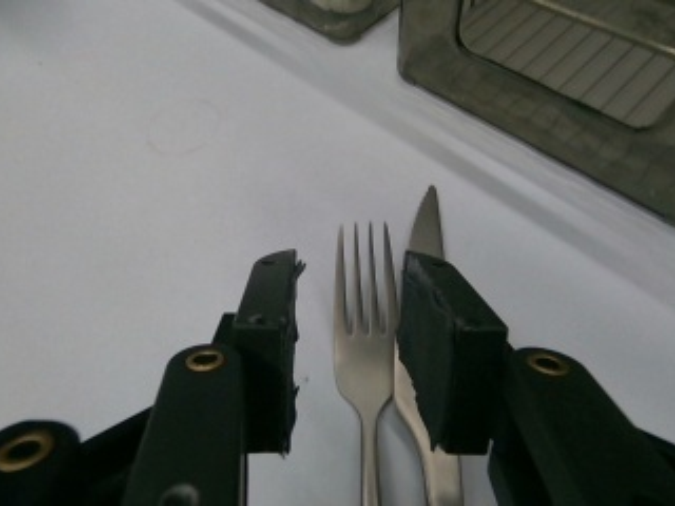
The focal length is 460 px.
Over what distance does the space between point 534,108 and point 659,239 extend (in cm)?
6.7

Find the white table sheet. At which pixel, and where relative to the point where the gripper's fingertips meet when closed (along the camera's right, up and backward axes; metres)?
(70, 211), offset (-0.128, 0.028, -0.096)

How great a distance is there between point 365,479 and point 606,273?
0.371 feet

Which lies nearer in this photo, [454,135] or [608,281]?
[608,281]

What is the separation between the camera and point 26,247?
0.201 metres

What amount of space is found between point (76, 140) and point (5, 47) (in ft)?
0.383

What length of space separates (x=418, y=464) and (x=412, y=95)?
16.4 cm

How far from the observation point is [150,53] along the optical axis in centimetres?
26.2

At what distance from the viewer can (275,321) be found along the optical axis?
75 mm

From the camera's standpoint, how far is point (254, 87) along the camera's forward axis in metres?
0.239

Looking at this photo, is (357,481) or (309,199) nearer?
(357,481)

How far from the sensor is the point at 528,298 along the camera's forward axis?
0.171 meters

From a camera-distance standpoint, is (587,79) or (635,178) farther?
(587,79)

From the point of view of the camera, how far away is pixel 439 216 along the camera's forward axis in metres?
0.191

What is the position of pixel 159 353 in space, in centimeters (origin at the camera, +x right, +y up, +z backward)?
(-6.9, -3.9, -17.1)

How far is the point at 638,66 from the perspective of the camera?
0.735ft

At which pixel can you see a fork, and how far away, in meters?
[363,317], 0.172 meters

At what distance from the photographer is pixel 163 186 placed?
0.212 meters

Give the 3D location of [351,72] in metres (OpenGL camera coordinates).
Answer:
(0.007, 0.093, -0.237)
